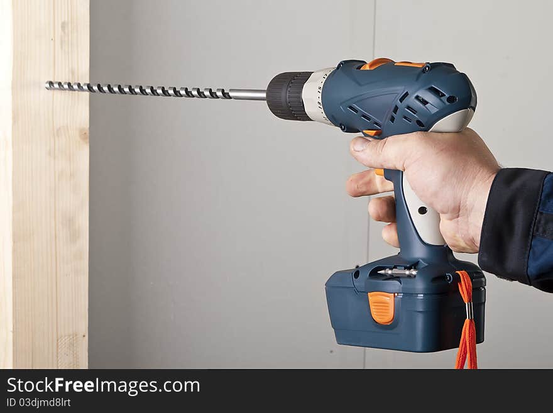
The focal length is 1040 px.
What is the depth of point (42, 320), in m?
0.936
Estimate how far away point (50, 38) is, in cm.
92.2
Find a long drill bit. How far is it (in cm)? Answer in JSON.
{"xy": [158, 90], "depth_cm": 90.8}
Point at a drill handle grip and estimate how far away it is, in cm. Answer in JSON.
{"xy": [419, 212], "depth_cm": 78.3}
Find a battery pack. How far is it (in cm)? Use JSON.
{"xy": [403, 308], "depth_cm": 75.0}
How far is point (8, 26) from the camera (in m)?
0.892
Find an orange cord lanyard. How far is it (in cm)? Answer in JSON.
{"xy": [467, 326], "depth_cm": 72.3}
